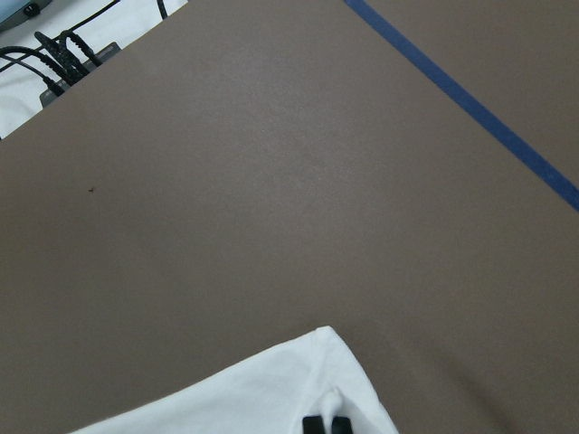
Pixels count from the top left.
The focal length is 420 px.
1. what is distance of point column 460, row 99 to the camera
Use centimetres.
Estimated at 25.4 cm.
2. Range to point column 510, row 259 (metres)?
It's roughly 0.222 m from the lens.
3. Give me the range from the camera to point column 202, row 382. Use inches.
About 8.8 in.
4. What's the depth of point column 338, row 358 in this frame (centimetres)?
Point column 338, row 358 sits about 20.6 cm away.
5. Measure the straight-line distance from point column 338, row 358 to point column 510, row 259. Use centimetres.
The distance is about 10.6 cm.
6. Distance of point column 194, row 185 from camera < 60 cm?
yes
